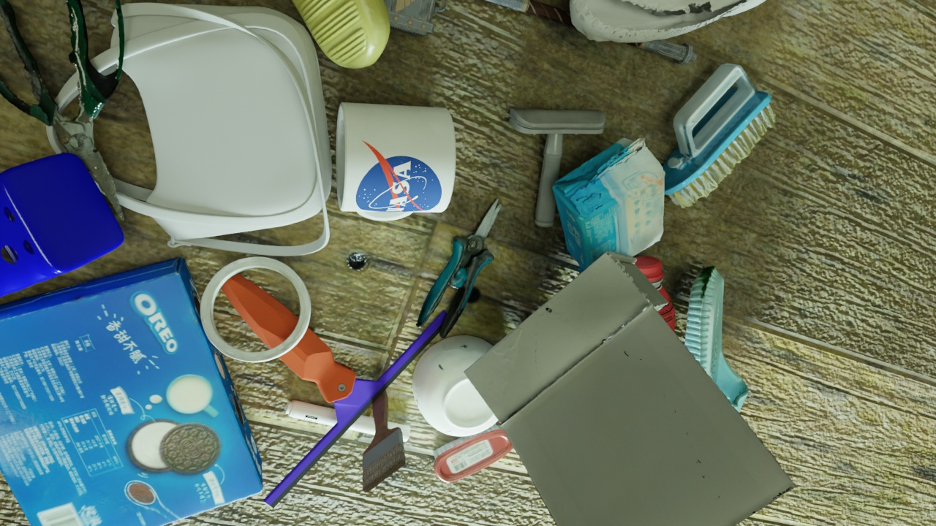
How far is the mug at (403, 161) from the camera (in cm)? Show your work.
Endpoints: (336, 161), (456, 161)
Actual size ≈ 10.6 cm
Size in the image = 456 - 336 = 120 px
Focal length ≈ 670 px
Depth = focal length * actual size / size in the image = 670 * 10.6 / 120 = 59.2 cm
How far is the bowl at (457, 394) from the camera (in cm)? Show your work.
Endpoints: (455, 335), (455, 437)
Actual size ≈ 10.5 cm
Size in the image = 437 - 335 = 102 px
Depth = focal length * actual size / size in the image = 670 * 10.5 / 102 = 69.0 cm
